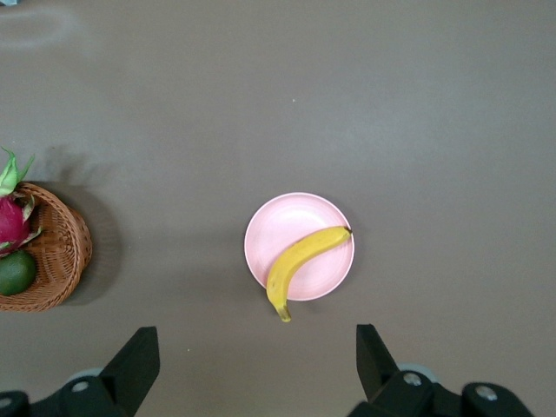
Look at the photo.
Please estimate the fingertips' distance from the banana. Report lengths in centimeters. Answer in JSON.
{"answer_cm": 43.4}
